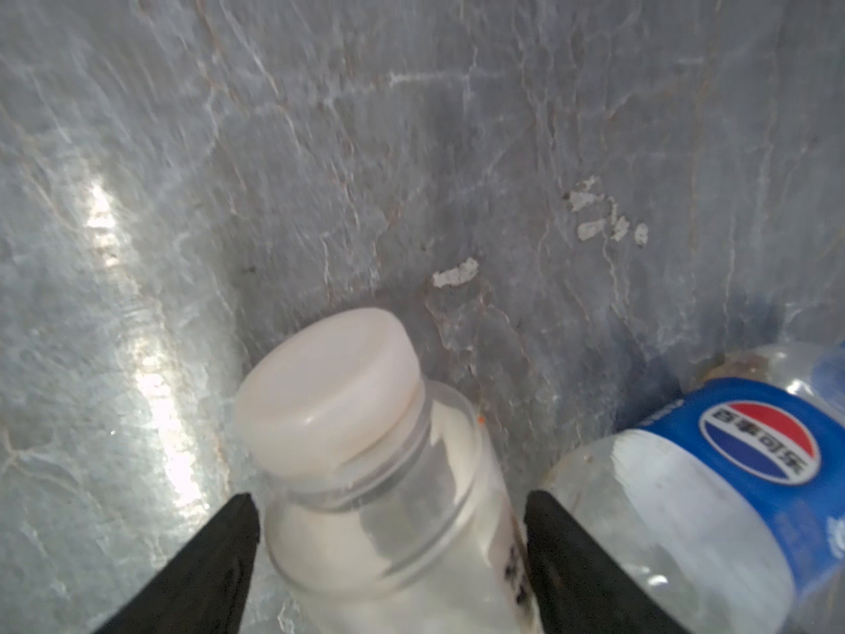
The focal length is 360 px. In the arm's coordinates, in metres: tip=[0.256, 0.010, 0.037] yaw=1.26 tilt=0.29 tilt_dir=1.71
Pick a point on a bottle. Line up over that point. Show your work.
Bottle: at (730, 500)
Going straight down, the gripper lands at: (356, 442)
Error right in the picture ≈ 0.097 m
Error up in the picture ≈ -0.001 m
Picture right, in the arm's axes = (cos(yaw), sin(yaw)) = (cos(1.26), sin(1.26)) = (0.306, 0.952)
Picture up, in the arm's axes = (-sin(yaw), cos(yaw)) = (-0.952, 0.306)
Move = error right * picture right + error up * picture up = 0.097 * (0.306, 0.952) + (-0.001) * (-0.952, 0.306) = (0.031, 0.092) m
Target = tip + move = (0.256, 0.010) + (0.031, 0.092) = (0.287, 0.102) m
Distance to move = sqrt(0.031^2 + 0.092^2) = 0.097 m
Lined up before moving (within 0.02 m)? 0.097 >= 0.02, so no
